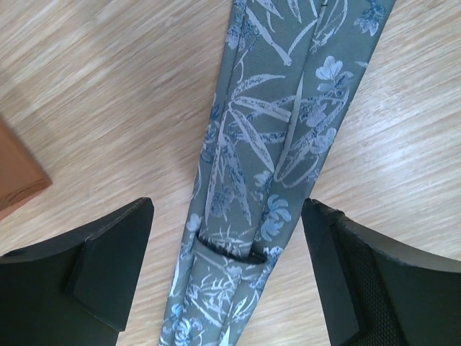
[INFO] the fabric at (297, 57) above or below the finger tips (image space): above
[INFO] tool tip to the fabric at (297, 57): 8.2 centimeters
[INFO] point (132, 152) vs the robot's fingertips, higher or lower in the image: higher
